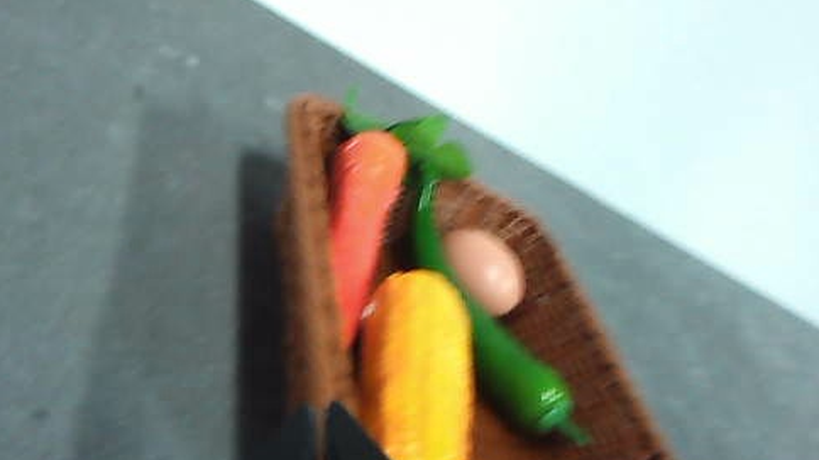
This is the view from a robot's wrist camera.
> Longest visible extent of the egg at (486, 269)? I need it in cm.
About 6 cm, I think.
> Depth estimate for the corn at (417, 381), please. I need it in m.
It's roughly 0.30 m from the lens.
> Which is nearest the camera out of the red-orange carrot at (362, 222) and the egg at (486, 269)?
That's the red-orange carrot.
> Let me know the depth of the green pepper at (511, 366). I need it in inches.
The camera is 15 in from the green pepper at (511, 366).
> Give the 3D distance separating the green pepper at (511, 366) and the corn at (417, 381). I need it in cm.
11 cm or so.
